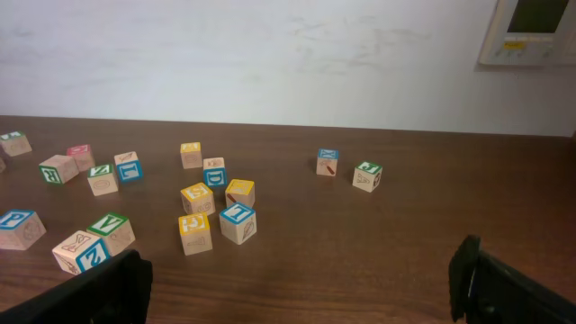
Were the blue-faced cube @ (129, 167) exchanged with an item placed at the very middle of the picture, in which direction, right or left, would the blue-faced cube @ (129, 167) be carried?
right
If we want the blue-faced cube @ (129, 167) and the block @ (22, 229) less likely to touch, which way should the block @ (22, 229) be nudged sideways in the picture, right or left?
left
